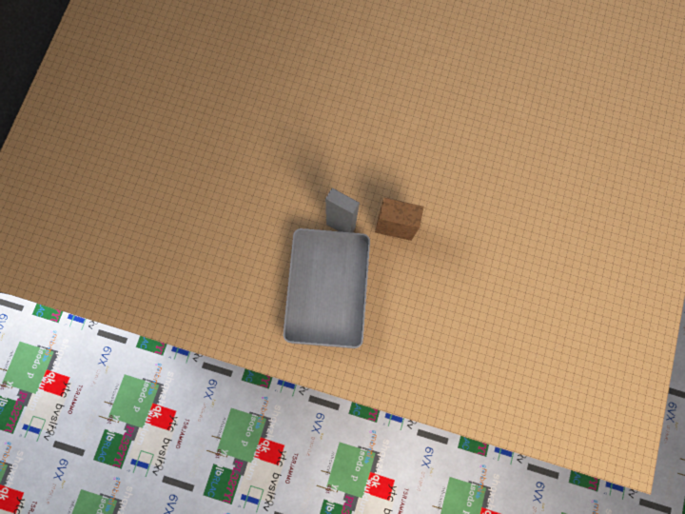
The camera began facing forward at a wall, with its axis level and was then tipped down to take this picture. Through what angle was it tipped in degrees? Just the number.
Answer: 79
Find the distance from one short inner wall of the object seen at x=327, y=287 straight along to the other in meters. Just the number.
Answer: 0.124
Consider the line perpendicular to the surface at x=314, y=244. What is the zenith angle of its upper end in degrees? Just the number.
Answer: 0
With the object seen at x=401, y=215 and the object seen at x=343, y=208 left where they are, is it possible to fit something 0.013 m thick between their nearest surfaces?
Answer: Yes.
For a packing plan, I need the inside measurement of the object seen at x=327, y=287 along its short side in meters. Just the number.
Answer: 0.083
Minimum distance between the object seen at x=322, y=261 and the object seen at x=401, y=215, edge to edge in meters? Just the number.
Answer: 0.014
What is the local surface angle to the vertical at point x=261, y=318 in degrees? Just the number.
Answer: 90
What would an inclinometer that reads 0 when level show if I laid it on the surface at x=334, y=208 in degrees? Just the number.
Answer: 89
